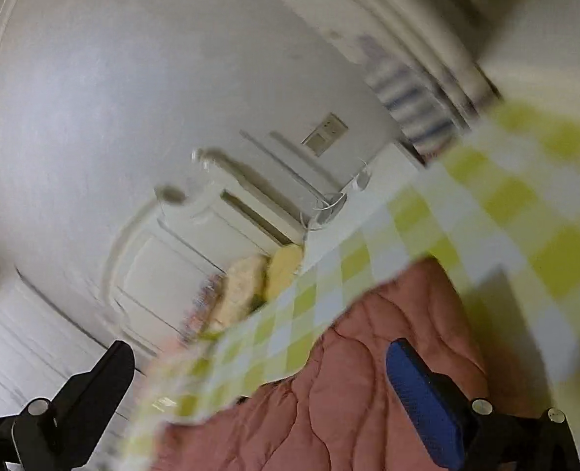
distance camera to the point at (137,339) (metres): 1.86
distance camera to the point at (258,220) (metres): 1.31
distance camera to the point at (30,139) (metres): 1.19
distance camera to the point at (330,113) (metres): 1.08
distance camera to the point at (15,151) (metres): 1.23
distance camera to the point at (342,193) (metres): 1.14
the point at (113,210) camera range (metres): 1.40
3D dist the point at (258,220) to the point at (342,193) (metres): 0.39
